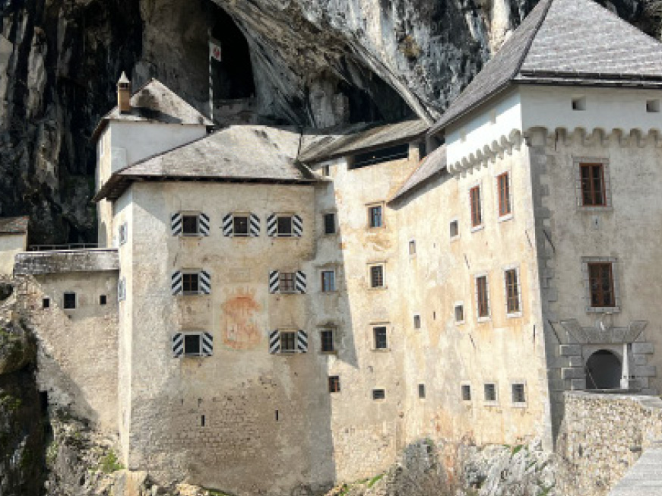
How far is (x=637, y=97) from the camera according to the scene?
24156 millimetres

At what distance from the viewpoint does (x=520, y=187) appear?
23.7 metres

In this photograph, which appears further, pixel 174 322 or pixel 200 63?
pixel 200 63

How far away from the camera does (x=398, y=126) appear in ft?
110

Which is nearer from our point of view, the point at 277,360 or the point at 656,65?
the point at 656,65

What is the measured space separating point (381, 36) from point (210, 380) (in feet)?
42.3

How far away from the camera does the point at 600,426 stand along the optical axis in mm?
18224

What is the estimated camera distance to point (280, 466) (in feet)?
104

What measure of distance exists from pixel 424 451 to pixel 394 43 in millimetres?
13309

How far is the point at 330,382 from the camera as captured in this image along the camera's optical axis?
32.5m

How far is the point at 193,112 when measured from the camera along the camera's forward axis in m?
35.9

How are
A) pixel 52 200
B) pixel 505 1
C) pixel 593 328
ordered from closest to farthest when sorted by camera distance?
pixel 593 328 < pixel 505 1 < pixel 52 200

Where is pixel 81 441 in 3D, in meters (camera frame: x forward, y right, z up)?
(32.05, -8.52, -6.62)

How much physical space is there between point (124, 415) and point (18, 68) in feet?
53.8

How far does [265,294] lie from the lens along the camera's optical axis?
32.4m

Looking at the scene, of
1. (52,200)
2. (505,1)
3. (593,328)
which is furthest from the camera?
(52,200)

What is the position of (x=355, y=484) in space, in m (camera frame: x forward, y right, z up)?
(31.70, 0.81, -7.94)

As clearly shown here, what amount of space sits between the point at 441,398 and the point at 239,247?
8.81 meters

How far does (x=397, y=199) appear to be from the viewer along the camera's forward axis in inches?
1262

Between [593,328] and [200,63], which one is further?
[200,63]

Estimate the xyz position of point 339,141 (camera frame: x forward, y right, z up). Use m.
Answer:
(35.06, 0.31, 3.94)

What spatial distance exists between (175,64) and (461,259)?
21.7 m

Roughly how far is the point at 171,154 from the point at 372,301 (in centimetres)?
867
